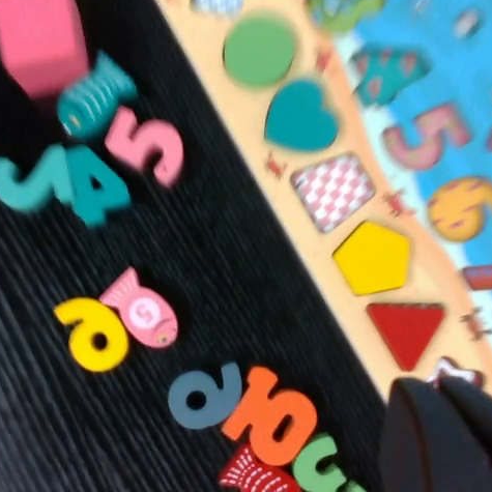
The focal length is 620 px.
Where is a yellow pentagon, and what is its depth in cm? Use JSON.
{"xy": [372, 259], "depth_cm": 31.7}
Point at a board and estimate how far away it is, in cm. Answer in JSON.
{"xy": [369, 128], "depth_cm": 32.4}
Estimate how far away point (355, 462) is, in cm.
31.1
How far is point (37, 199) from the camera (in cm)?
31.3
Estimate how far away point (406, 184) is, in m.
0.32
